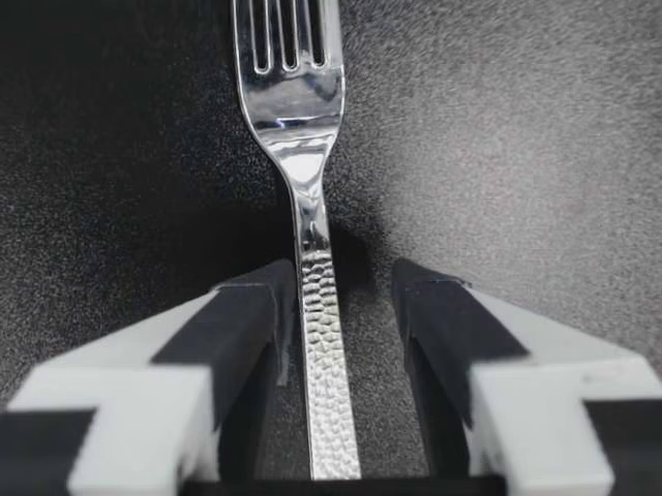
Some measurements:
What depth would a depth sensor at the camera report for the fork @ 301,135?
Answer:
15.1 cm.
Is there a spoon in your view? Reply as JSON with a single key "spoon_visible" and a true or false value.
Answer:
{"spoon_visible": false}
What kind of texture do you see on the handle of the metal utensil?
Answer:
Hammered, dimpled texture
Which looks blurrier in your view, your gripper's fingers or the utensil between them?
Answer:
The gripper's fingers
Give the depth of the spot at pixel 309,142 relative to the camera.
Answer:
15.1 cm.
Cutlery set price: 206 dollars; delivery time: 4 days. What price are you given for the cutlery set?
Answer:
The cutlery set costs 206 dollars.
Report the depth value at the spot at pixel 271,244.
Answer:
15.9 cm.
